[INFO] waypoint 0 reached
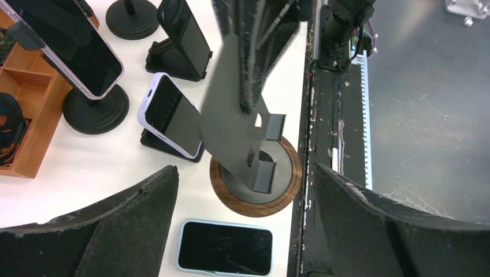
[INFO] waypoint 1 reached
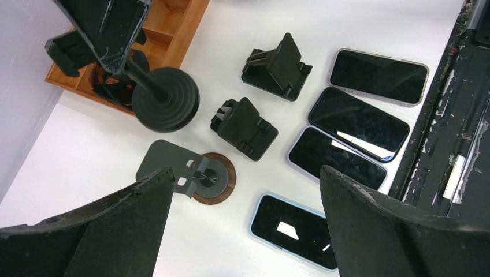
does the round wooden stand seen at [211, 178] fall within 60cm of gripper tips yes
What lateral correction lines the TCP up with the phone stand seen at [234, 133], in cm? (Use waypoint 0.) left by 0.6
